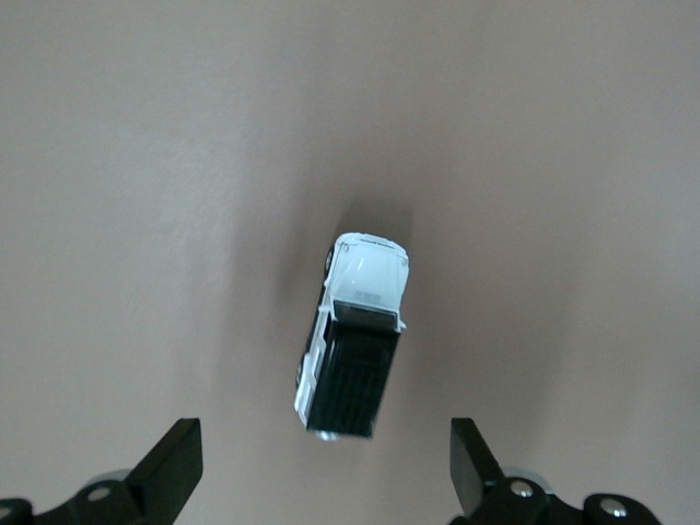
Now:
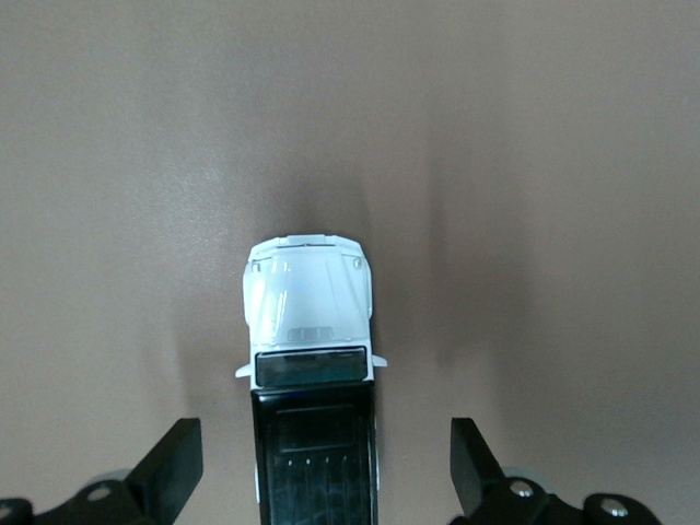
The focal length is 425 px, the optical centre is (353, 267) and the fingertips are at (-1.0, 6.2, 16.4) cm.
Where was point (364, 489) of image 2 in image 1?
[377, 394]
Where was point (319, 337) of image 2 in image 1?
[372, 300]
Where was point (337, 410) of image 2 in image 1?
[376, 344]
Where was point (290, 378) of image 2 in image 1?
[352, 319]
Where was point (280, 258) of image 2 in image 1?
[361, 247]
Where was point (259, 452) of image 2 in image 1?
[324, 356]
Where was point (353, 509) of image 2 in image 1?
[368, 403]
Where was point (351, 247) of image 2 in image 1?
[402, 252]
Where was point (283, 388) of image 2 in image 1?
[348, 323]
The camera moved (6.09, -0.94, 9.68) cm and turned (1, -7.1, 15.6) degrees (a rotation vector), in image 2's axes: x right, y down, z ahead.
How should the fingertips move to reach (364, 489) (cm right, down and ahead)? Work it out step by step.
Same point in image 1: (377, 394)
Lens distortion: small
With the camera's turn undone = (377, 394) rotated by (-1, 7.1, -15.6) degrees = (466, 386)
Shift in y = 386 - 489 = -103 px
Pixels from centre = 386 - 267 = 119 px
Depth = (focal length * move down - pixels from centre * move ahead) / shift = (425 * (-0.94) - 119 * 9.68) / (-103) = (-399.5 - 1151.92) / (-103) = -1551.42 / (-103) = 15.1 cm
Right of the camera = (x - centre x) * depth / focal length = (364 - 353) * 15.1 / 425 = 0.4 cm
Down from the camera = (y - centre y) * depth / focal length = (489 - 267) * 15.1 / 425 = 7.9 cm
From the fingertips = (right, down, depth) - fingertips = (0.4, 7.9, 15.1) - (-1.0, 6.2, 16.4) = (1.4, 1.7, -1.3) cm
Between the fingers? maybe
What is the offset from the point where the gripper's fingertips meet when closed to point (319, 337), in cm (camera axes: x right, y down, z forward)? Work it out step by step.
Same point in image 1: (372, 300)
Lens distortion: small
With the camera's turn undone = (372, 300) rotated by (-1, 7.1, -15.6) degrees = (434, 294)
Shift in x = 434 - 319 = 115 px
Pixels from centre = 434 - 353 = 81 px
Depth = (focal length * move right - pixels from centre * move ahead) / shift = (425 * 6.09 - 81 * 9.68) / 115 = (2588.25 - 784.08) / 115 = 1804.17 / 115 = 15.7 cm
Right of the camera = (x - centre x) * depth / focal length = (319 - 353) * 15.7 / 425 = -1.3 cm
Down from the camera = (y - centre y) * depth / focal length = (337 - 267) * 15.7 / 425 = 2.6 cm
From the fingertips = (right, down, depth) - fingertips = (-1.3, 2.6, 15.7) - (-1.0, 6.2, 16.4) = (-0.3, -3.6, -0.7) cm
Between the fingers? no
